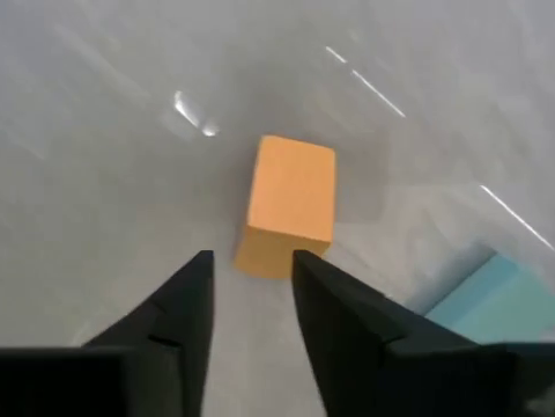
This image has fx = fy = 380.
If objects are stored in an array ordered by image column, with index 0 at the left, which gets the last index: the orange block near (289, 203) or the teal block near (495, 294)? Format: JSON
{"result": "the teal block"}
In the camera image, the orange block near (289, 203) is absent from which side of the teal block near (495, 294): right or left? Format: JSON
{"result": "right"}
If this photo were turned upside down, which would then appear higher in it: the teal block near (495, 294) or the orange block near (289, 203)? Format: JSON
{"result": "the teal block"}
